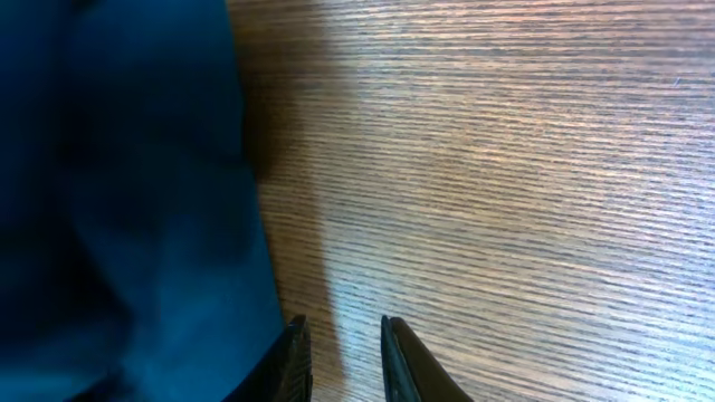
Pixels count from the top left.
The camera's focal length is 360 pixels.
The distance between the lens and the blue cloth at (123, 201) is 5.9 in.
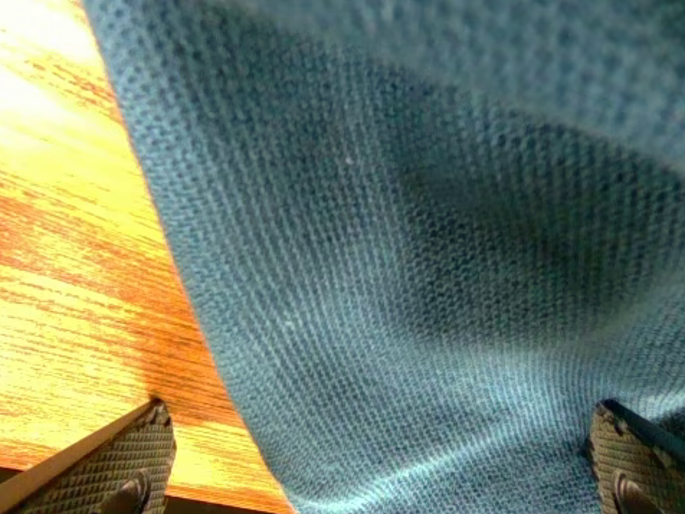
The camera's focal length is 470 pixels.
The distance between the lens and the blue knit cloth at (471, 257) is 2.7 in.
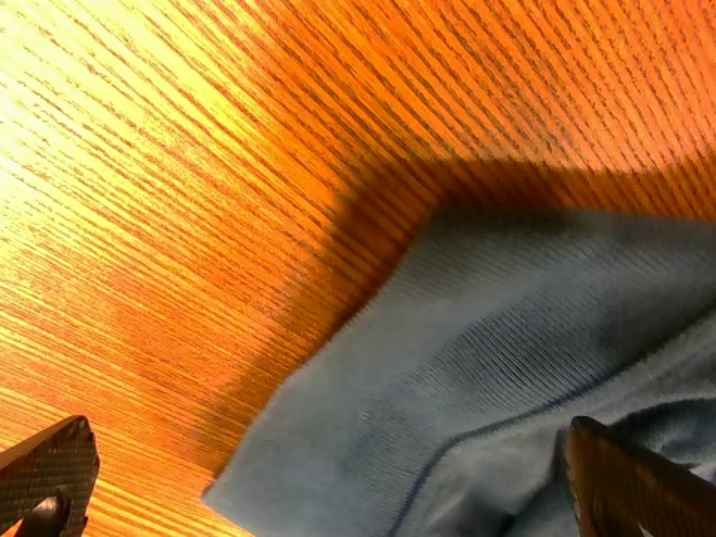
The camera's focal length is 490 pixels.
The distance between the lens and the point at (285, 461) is 6.4 in.
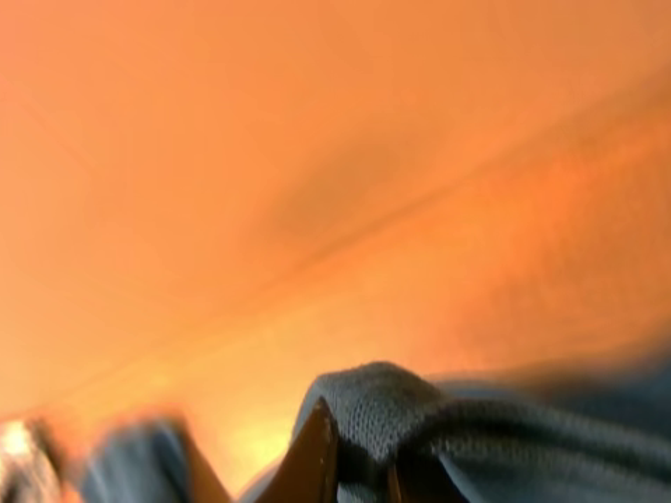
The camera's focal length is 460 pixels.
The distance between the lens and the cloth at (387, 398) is 3.5 in.
